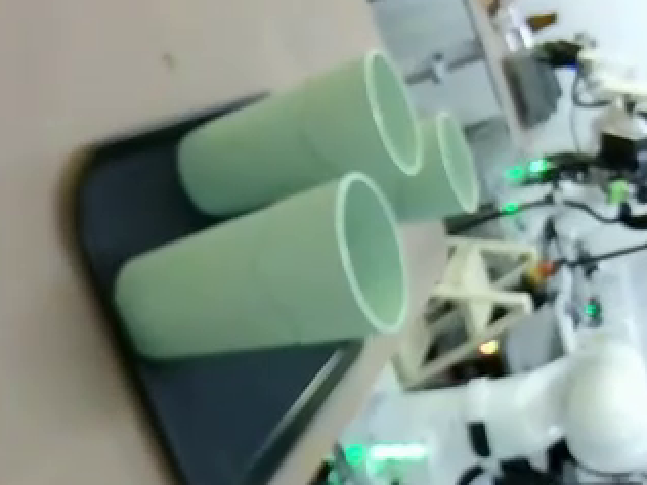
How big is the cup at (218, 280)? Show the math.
Physical size ≈ 17.3 cm
Endpoints: (116, 298), (402, 248)
Apparent size = √((402 - 116)² + (298 - 248)²) = 290 px
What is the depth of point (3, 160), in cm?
39.5
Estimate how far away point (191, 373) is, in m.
0.495
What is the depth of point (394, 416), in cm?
102.0
